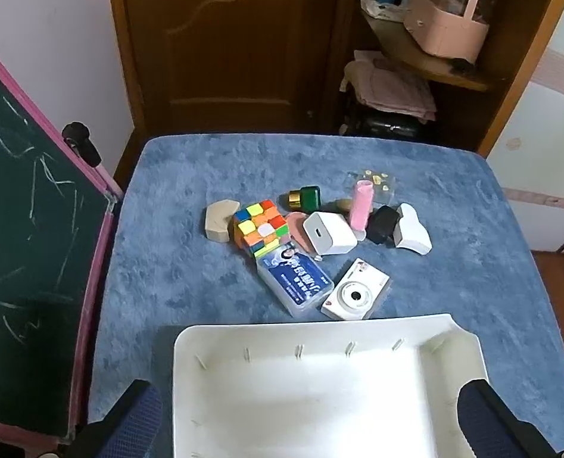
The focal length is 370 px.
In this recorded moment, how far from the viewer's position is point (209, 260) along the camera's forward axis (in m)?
0.481

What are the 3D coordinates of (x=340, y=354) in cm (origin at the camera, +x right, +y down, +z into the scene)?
(6.8, 14.6, 40.6)

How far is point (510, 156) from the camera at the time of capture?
968 millimetres

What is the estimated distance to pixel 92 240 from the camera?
63.0 centimetres

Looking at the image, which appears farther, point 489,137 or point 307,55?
point 307,55

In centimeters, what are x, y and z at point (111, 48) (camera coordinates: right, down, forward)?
(-66.8, -72.4, 119.8)

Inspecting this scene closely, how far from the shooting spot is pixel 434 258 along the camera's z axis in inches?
19.88

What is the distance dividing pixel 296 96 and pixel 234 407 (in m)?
1.402

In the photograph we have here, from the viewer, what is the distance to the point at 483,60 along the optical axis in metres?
0.850

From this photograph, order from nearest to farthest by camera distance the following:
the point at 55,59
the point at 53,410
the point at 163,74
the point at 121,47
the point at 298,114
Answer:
the point at 53,410 < the point at 55,59 < the point at 121,47 < the point at 163,74 < the point at 298,114

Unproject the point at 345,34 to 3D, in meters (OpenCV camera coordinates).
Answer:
(0.229, -0.768, 1.271)

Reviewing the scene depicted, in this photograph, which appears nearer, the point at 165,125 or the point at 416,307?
the point at 416,307

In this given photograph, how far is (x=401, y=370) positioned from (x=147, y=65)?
1489 mm

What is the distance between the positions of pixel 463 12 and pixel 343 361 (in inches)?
36.58

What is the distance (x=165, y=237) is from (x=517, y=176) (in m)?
1.102

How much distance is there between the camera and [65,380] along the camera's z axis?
47.4 centimetres

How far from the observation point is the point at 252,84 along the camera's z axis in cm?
148.1

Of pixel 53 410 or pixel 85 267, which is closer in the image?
pixel 53 410

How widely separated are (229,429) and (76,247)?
43.4 cm

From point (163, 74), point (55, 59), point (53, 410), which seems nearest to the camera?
point (53, 410)

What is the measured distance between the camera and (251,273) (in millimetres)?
472

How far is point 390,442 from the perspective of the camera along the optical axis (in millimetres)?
345

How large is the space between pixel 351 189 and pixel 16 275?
0.539 m
